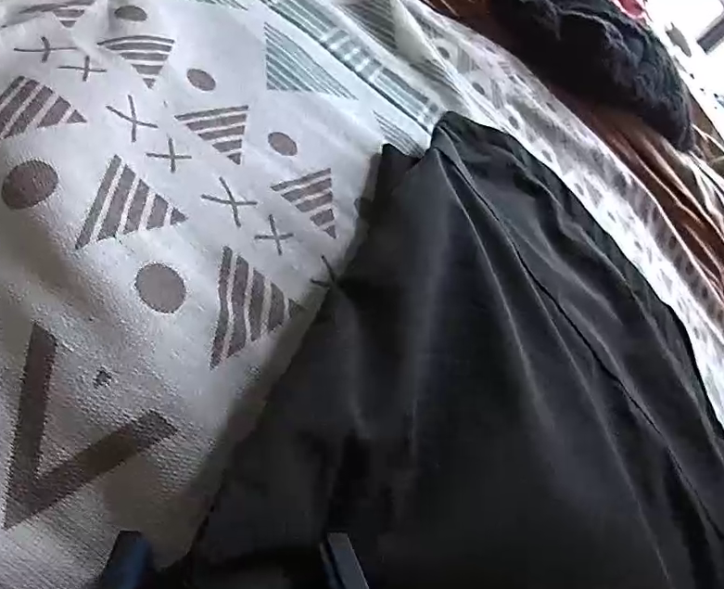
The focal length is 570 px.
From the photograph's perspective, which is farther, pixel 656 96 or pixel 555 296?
pixel 656 96

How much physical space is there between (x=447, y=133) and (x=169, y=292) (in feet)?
0.68

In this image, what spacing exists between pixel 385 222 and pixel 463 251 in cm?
2.9

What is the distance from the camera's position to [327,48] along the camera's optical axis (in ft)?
1.09

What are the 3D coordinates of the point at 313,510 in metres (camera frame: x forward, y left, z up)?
(0.109, 0.009, -0.044)

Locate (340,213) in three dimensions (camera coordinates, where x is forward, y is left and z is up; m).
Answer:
(0.223, 0.008, 0.032)

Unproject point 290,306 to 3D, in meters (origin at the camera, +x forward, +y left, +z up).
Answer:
(0.170, 0.021, -0.004)

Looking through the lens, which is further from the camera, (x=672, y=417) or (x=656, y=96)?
(x=656, y=96)

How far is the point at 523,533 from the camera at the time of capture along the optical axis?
135 millimetres

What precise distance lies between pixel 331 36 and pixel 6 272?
0.981ft

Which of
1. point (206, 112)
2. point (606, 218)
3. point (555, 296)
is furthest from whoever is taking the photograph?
point (606, 218)

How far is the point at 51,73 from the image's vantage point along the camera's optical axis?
157mm

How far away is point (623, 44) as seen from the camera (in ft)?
2.24

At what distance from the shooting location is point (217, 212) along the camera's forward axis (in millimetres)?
174

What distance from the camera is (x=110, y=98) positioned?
0.555ft

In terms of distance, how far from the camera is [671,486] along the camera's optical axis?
0.23 meters

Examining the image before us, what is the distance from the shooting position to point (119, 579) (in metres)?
0.08

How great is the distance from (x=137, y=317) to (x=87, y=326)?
0.50 inches

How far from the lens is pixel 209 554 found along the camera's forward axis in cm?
9.4

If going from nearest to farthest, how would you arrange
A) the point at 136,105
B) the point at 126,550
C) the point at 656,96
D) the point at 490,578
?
the point at 126,550 < the point at 490,578 < the point at 136,105 < the point at 656,96

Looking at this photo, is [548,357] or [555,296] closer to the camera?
[548,357]

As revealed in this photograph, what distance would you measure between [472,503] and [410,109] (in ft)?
0.91

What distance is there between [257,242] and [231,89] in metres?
0.09
